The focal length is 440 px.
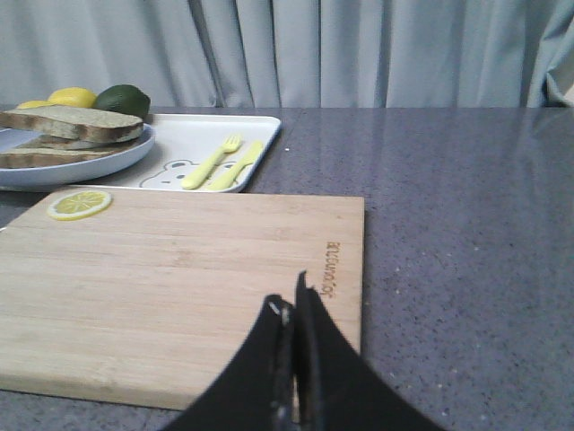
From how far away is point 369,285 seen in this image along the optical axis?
338mm

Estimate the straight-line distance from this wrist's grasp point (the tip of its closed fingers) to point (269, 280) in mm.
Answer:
207

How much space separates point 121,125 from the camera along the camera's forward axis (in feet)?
1.775

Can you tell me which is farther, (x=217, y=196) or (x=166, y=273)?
(x=217, y=196)

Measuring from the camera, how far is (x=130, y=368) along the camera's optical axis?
0.843ft

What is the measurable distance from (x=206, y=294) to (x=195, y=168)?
0.813ft

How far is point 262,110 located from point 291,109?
5.0cm

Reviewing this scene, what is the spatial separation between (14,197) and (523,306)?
518 mm

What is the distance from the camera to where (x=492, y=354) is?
27.4cm

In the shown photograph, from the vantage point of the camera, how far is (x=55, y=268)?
0.350 m

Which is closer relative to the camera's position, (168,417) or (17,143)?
(168,417)

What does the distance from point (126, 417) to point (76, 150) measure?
371mm

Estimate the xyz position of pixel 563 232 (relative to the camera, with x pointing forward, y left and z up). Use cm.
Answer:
(39.1, -24.5, -2.4)

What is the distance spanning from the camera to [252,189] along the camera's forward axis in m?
0.495

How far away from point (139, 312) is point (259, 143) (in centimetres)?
35.3

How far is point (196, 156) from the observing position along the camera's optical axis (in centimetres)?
58.6

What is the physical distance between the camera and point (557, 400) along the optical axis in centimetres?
24.3

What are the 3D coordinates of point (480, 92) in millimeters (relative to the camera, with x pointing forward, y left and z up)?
(709, -312, 180)

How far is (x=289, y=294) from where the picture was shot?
0.307 meters

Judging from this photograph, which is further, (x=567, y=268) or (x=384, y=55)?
(x=384, y=55)

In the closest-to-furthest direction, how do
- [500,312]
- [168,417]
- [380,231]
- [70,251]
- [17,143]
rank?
[168,417], [500,312], [70,251], [380,231], [17,143]

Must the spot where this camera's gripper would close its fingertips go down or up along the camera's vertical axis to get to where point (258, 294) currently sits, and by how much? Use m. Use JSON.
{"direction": "down", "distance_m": 0.031}

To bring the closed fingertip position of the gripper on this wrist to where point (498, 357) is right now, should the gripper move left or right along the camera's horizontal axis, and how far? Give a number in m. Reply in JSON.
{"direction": "right", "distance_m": 0.127}

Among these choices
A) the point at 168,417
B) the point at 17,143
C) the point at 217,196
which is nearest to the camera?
the point at 168,417

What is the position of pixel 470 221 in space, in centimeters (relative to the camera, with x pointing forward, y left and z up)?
(41.5, -17.4, -1.5)

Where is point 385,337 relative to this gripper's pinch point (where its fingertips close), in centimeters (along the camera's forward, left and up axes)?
(17.3, -6.3, -5.4)

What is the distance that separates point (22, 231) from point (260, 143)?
1.015 ft
